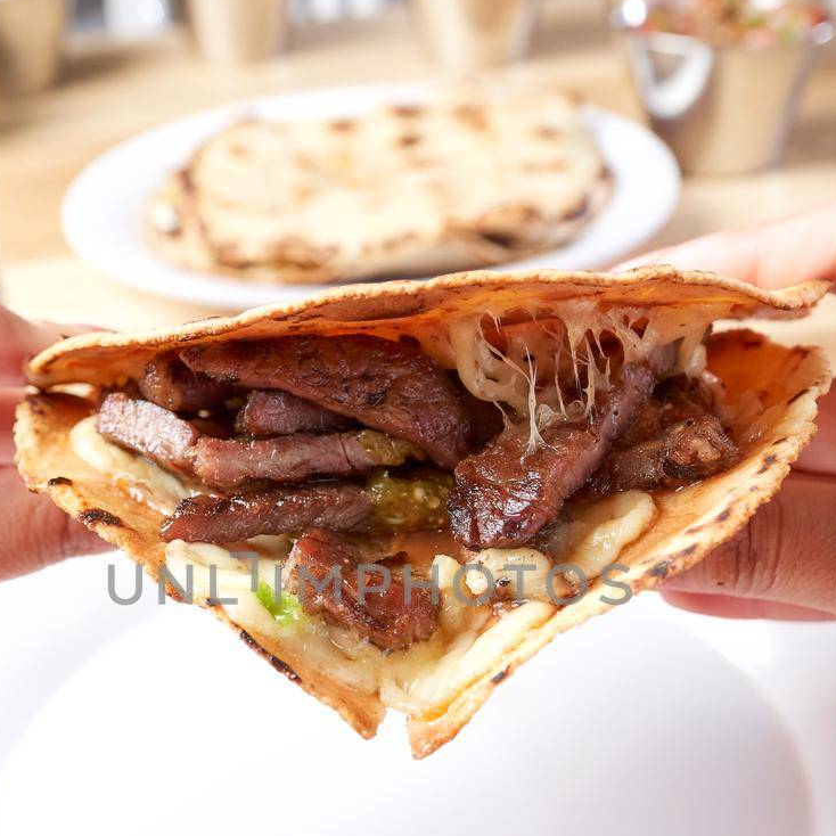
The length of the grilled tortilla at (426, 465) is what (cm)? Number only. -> 15.5
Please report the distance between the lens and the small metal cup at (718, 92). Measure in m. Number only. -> 0.561
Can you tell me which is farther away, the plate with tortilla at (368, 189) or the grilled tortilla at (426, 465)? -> plate with tortilla
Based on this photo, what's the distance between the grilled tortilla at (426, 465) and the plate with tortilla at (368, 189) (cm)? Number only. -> 19.7
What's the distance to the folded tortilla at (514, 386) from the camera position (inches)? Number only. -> 14.2
